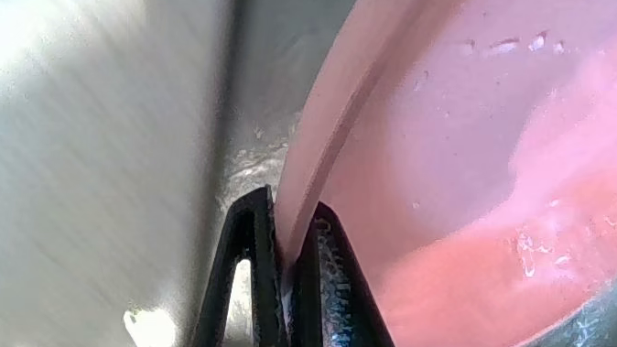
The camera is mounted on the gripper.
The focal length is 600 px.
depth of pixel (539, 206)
0.203 m, roughly.
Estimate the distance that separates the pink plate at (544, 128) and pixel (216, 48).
It comes to 0.112 m.
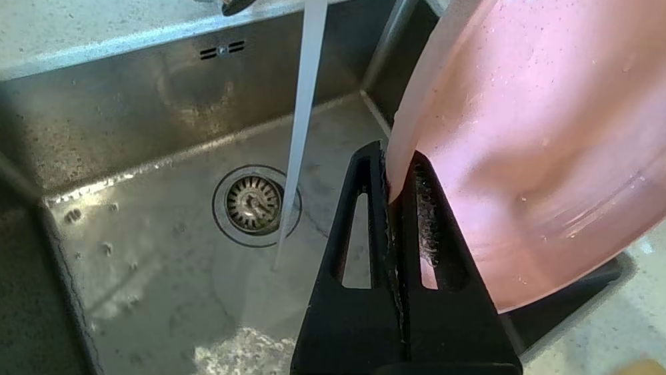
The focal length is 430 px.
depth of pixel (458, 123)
0.149 m, roughly.
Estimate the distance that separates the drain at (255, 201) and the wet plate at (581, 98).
It comes to 0.439 m.
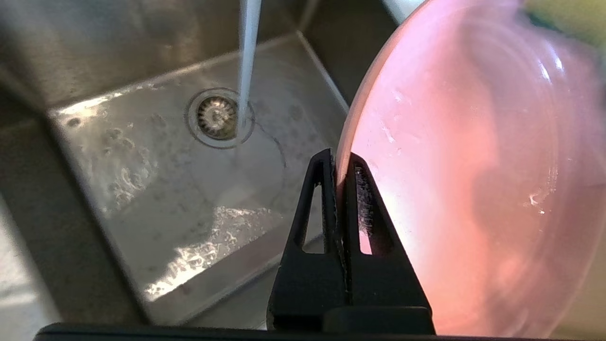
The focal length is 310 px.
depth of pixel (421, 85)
0.155 m, roughly.
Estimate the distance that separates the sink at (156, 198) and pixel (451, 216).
It comes to 0.406 m.
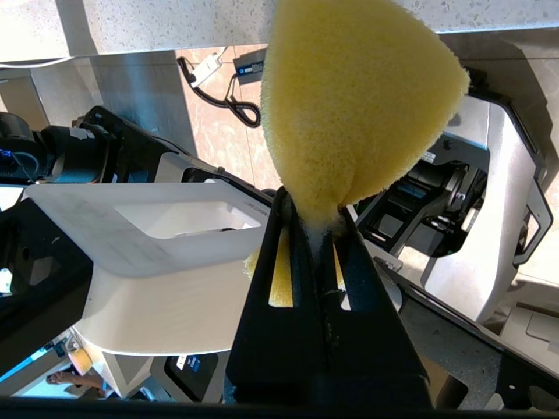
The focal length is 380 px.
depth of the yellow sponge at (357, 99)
0.103 m, roughly.
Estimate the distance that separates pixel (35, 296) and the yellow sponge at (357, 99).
It comes to 0.215 m.
